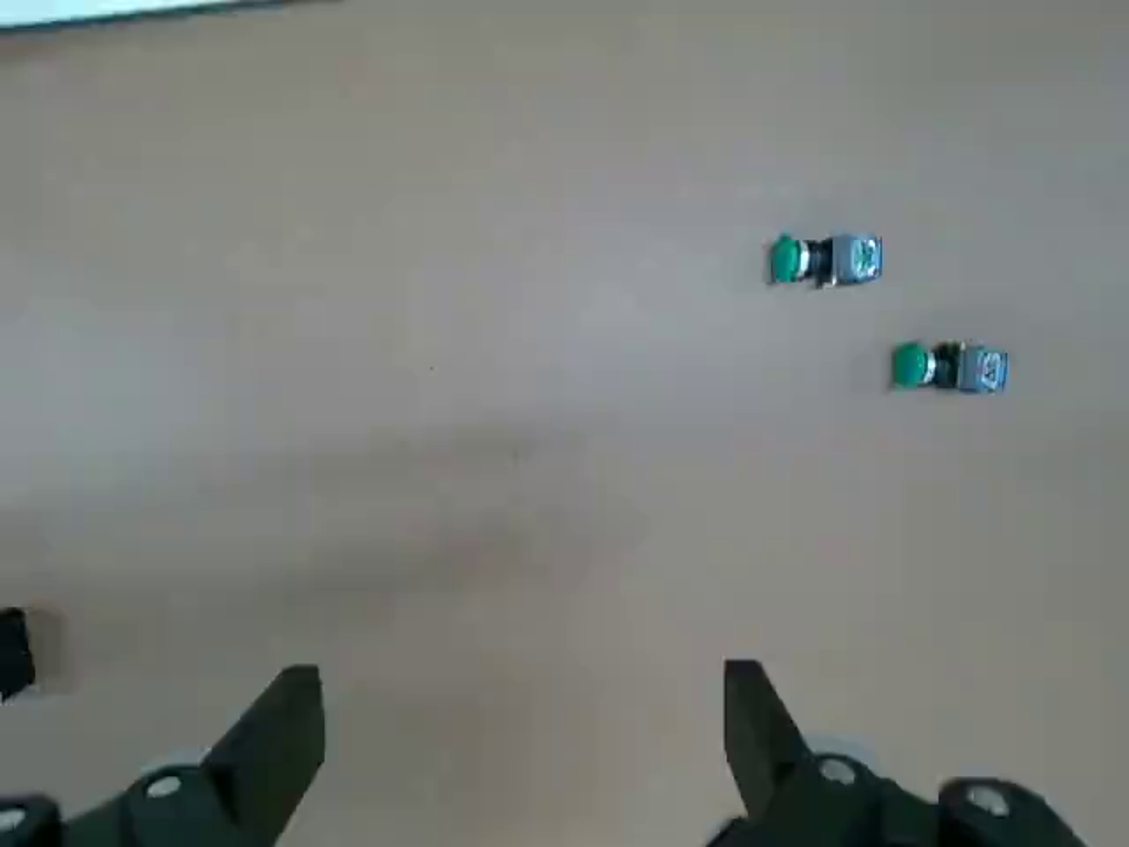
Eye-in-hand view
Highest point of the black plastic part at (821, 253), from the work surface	27 mm.
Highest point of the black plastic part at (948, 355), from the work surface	20 mm.
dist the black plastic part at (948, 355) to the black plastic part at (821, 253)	133 mm.
